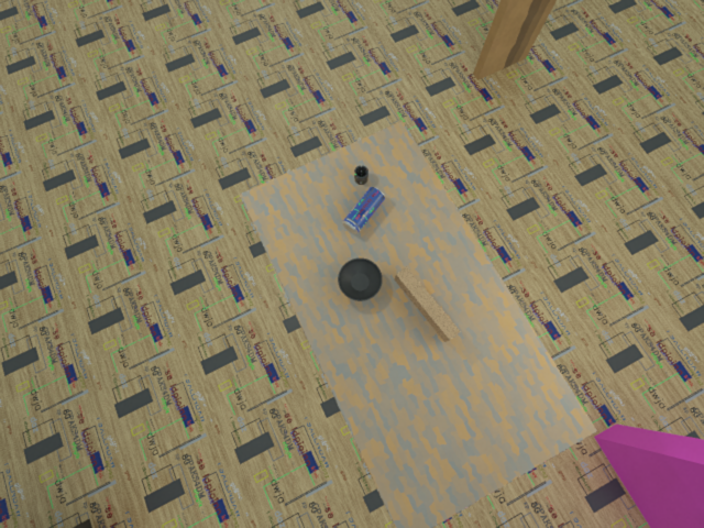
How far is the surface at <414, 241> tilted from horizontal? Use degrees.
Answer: 0
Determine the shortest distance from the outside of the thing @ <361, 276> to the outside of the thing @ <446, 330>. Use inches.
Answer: 1.3
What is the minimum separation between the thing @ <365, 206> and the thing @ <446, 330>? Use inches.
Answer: 6.2
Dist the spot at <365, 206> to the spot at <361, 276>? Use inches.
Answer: 7.4
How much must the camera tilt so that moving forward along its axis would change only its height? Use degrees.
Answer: 16
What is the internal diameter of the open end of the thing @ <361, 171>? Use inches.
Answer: 1.2
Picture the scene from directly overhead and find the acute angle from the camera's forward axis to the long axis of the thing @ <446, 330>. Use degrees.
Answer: 34
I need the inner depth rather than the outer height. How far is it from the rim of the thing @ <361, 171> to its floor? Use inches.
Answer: 1.5
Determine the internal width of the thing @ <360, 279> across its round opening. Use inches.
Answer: 4.3
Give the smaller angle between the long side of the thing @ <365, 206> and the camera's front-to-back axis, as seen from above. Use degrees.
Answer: 40
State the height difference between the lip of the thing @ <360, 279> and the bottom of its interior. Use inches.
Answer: 1.2
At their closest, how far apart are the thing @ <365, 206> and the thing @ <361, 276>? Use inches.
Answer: 2.9
